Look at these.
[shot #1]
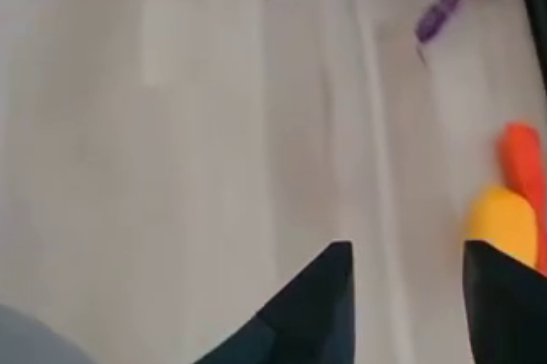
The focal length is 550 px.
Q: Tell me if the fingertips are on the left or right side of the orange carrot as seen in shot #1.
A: left
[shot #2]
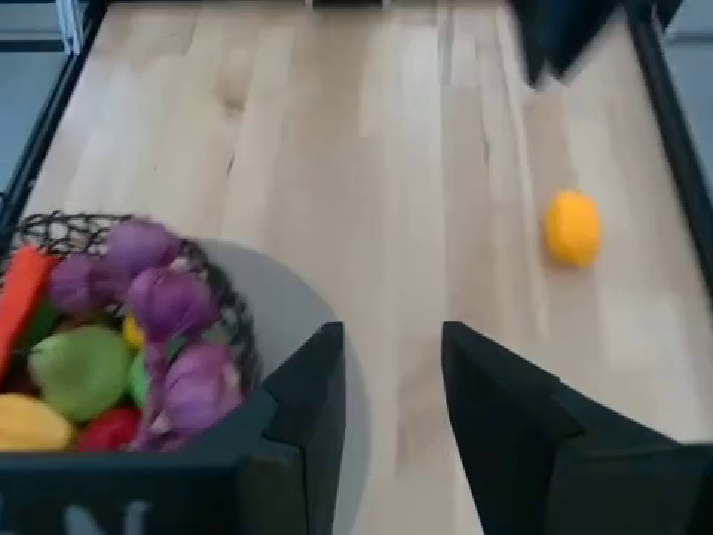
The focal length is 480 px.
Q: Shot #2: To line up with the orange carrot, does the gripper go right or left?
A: left
